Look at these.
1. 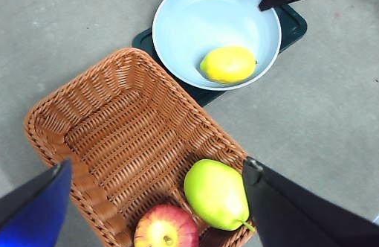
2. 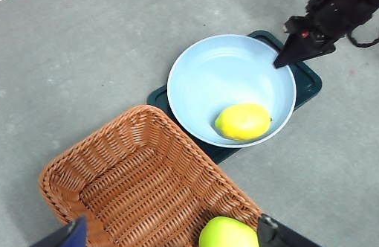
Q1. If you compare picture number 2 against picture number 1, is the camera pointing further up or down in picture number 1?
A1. Down

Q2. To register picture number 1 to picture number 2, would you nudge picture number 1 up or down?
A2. Down

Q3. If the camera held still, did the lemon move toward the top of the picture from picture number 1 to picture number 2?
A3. No

